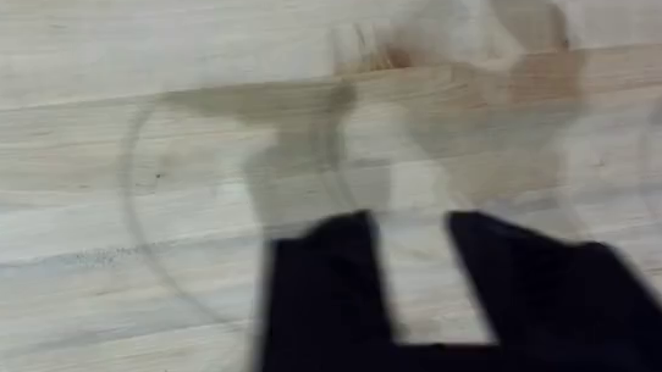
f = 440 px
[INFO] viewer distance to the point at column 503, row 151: 462 mm
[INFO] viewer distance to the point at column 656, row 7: 468 mm
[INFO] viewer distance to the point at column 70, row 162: 397 mm
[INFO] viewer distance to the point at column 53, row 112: 389 mm
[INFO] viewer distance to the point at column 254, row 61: 412 mm
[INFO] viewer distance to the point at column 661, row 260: 506 mm
